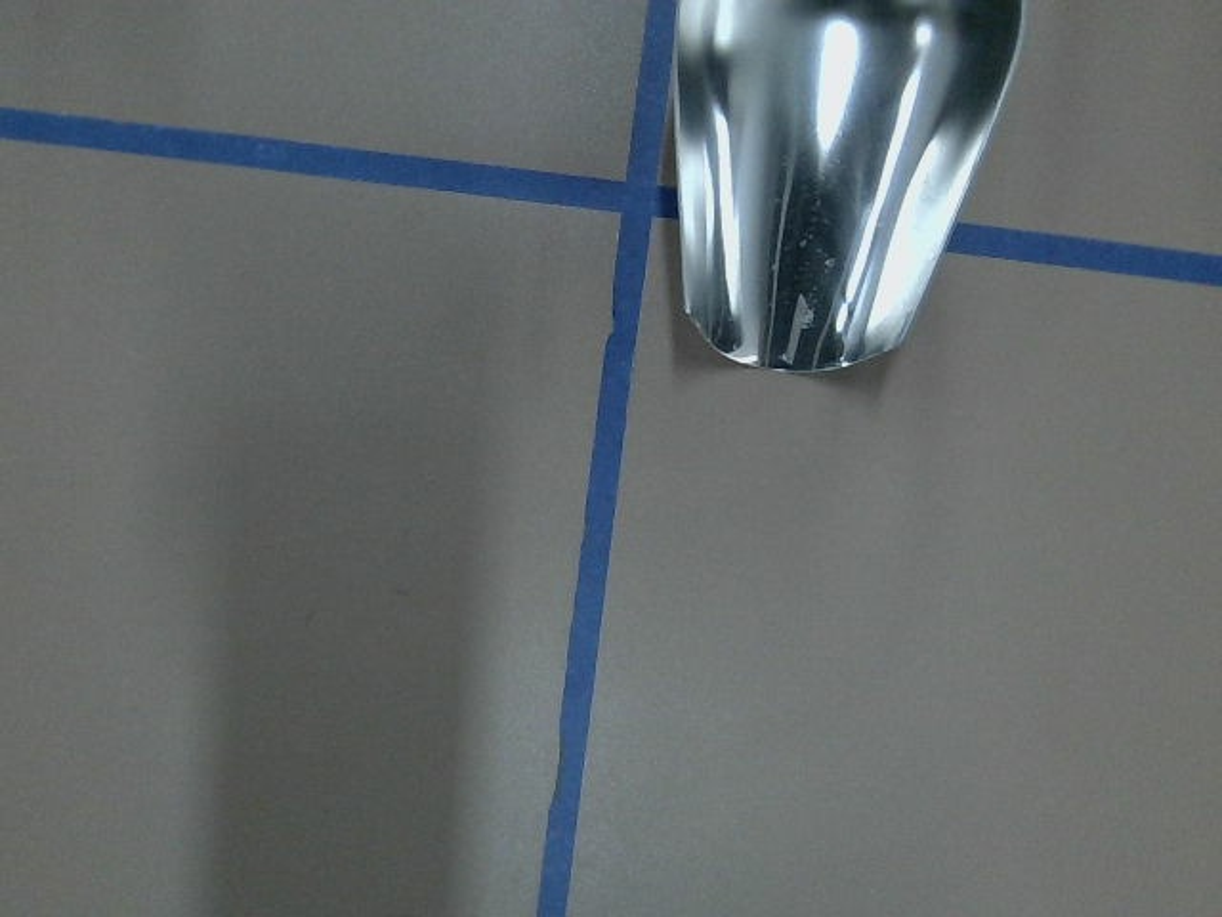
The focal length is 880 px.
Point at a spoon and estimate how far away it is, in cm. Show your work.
Location: (787, 167)
Edges: (680, 186), (967, 186)
Size in the image = 967 - 680 = 287 px
Real size ≈ 8.6 cm
Depth = focal length * real size / size in the image = 880 * 8.6 / 287 = 26.4 cm
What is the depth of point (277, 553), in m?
0.294
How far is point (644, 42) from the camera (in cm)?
28.2
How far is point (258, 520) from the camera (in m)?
0.293
